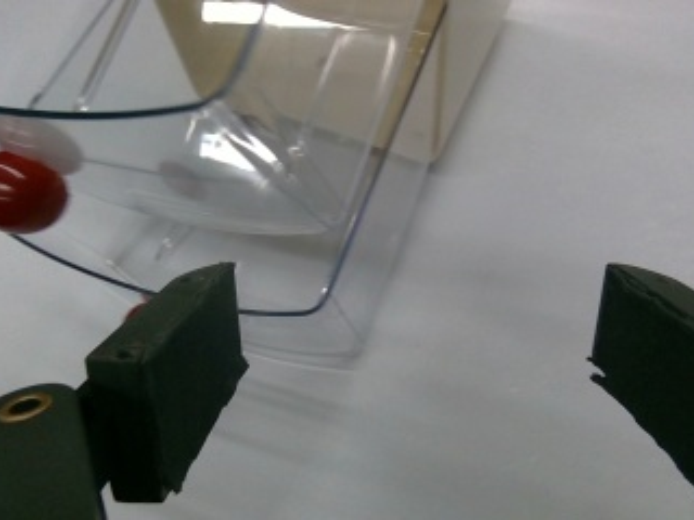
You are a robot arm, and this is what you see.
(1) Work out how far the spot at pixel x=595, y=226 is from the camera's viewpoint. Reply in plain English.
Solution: Maybe 19.5 cm.
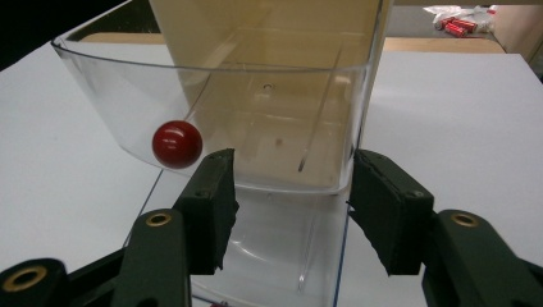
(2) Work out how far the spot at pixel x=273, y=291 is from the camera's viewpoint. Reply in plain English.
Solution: Maybe 19.4 cm.
